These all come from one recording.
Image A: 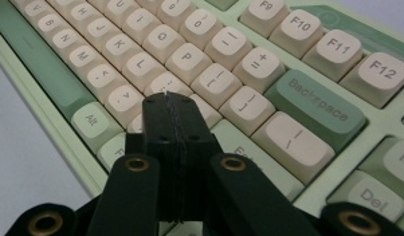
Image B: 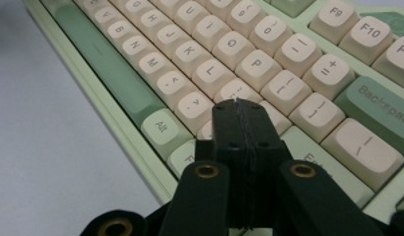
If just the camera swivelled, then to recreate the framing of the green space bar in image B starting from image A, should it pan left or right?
left

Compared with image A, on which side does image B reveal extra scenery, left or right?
left

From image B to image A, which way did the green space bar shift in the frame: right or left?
left

